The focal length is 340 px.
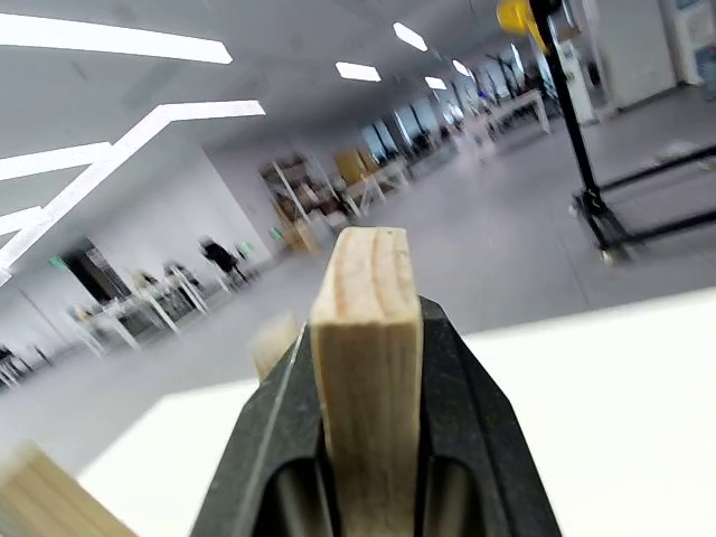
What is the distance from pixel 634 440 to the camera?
27.9 centimetres

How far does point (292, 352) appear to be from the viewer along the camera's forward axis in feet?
0.227

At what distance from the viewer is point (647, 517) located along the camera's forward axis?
231 mm

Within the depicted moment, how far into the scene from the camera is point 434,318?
0.248ft

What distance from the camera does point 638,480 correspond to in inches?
9.97

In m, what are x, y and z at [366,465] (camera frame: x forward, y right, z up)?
(0.061, -0.001, -0.032)

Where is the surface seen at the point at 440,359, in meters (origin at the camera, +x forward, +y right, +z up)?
(0.067, 0.014, -0.015)

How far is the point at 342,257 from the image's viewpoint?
2.76 inches

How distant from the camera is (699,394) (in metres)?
0.284

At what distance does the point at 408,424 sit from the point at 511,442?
0.055 feet

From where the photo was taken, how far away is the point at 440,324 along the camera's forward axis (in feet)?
0.242

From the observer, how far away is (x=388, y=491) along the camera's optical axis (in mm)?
62

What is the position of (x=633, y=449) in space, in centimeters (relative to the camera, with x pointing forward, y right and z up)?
(27.3, 21.3, -13.3)
